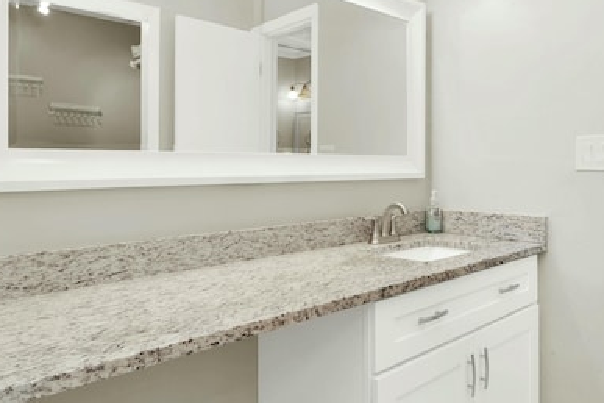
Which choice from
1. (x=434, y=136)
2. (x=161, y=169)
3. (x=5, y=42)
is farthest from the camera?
(x=434, y=136)

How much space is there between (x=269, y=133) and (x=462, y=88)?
947mm

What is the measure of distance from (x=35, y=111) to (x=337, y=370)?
1.02 meters

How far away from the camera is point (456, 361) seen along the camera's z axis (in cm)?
142

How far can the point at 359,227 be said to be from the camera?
6.29 feet

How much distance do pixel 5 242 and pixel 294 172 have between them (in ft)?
2.83

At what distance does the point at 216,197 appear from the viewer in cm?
156

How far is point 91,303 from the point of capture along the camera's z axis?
116 centimetres

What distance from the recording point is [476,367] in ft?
4.86

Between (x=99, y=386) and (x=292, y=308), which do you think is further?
(x=99, y=386)

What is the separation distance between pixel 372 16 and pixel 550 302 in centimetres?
136

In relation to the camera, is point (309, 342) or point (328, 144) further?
point (328, 144)

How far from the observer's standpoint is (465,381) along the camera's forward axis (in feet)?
4.75

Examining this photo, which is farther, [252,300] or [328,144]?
[328,144]

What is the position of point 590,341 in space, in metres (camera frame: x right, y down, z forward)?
(1.07, 0.51, 1.69)

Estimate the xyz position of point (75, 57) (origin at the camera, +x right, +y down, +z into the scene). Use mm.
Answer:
(-586, -382, 1293)

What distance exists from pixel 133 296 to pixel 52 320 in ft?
0.64

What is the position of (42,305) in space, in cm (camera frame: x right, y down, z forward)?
(-57, 23, 116)

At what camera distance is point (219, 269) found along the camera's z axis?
1.48 metres

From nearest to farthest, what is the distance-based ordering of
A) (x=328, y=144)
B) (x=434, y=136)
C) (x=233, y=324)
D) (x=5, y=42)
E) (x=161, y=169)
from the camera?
1. (x=233, y=324)
2. (x=5, y=42)
3. (x=161, y=169)
4. (x=328, y=144)
5. (x=434, y=136)

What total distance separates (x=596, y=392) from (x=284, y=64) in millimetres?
1636

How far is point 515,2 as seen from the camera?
1817 millimetres

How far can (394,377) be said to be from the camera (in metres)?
1.25
